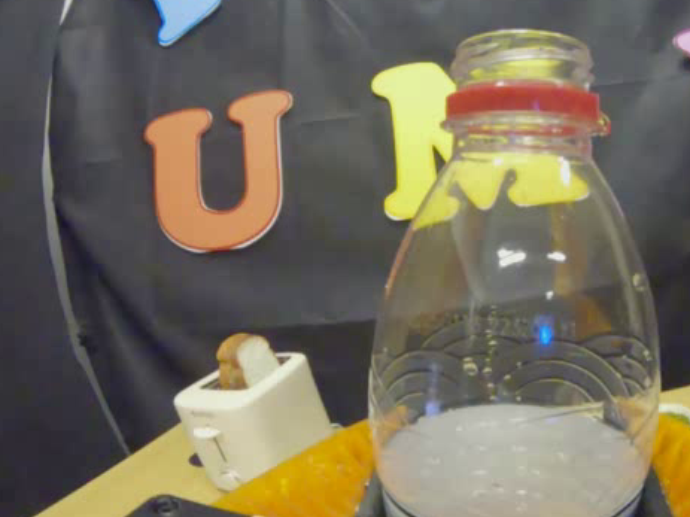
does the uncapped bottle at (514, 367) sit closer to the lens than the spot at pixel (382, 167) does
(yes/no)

Yes.

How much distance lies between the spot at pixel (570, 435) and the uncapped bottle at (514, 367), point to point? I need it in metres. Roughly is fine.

About 0.02 metres.

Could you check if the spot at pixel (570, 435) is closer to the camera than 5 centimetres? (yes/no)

No.

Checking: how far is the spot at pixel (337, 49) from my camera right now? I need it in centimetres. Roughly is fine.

About 80 centimetres.

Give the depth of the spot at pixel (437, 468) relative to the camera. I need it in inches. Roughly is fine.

About 3 inches.

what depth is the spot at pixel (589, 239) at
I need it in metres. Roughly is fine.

About 0.08 metres.

